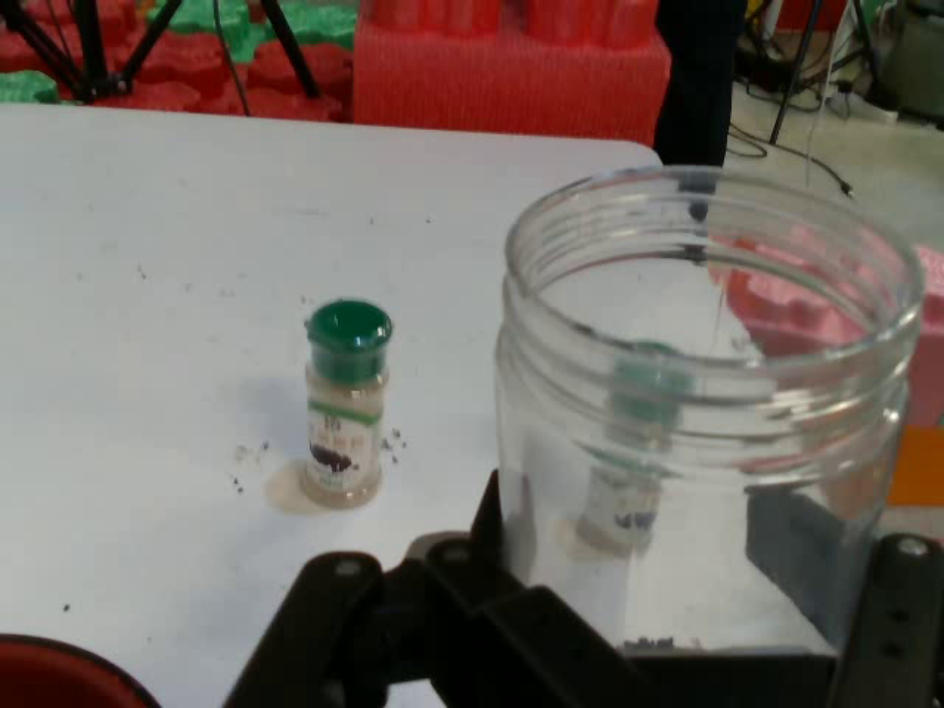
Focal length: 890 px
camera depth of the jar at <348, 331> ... 38.4 cm.
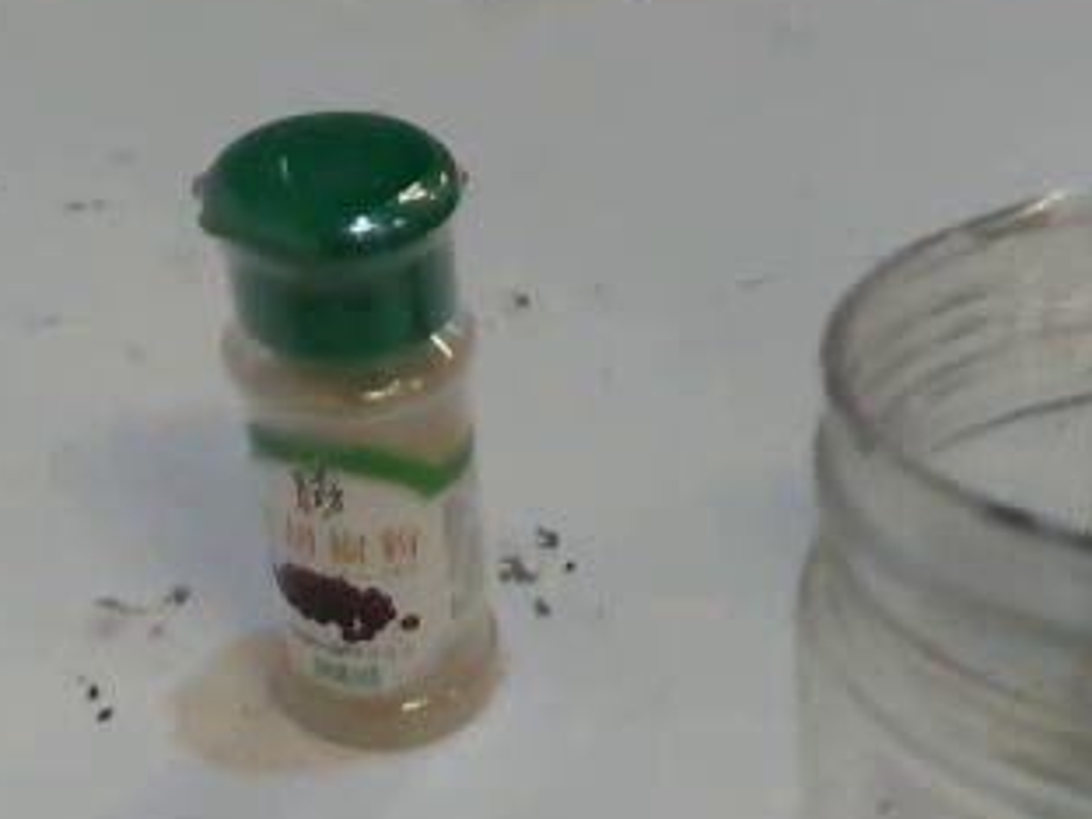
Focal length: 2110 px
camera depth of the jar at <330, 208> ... 30.2 cm.
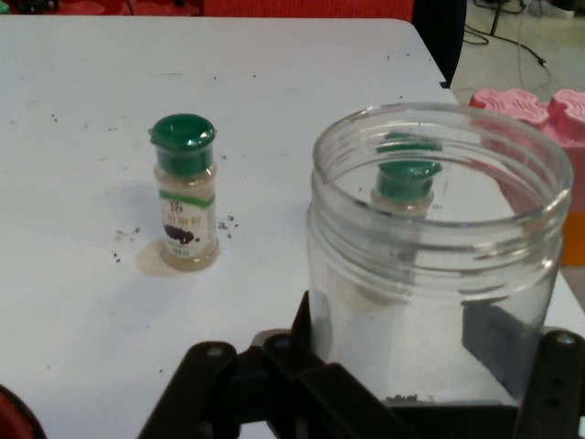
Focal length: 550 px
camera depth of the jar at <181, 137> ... 31.7 cm.
